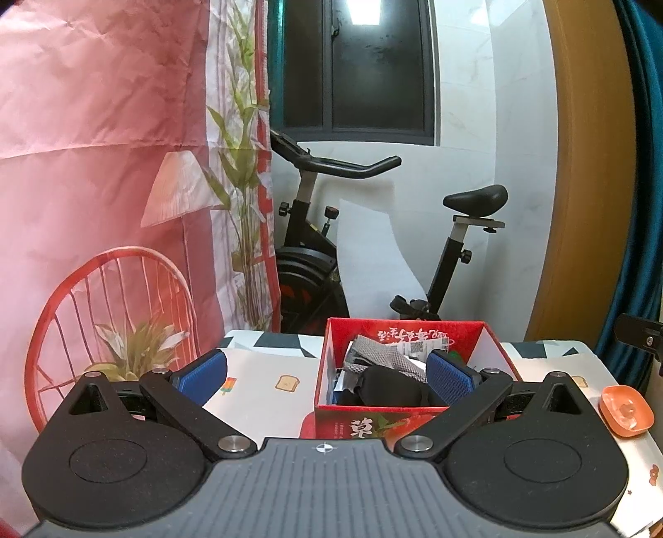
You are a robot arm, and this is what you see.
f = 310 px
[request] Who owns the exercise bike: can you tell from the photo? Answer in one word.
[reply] Unknown
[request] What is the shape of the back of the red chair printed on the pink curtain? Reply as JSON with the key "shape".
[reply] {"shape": "arched"}
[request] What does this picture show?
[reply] A dark gripper with blue pads faces an open red box of items on a table, with an exercise bike, a window and a pink printed curtain behind.
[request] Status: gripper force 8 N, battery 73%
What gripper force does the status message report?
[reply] 8 N
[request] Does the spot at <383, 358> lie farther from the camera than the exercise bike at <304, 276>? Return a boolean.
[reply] False
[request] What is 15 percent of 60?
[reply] It is nine
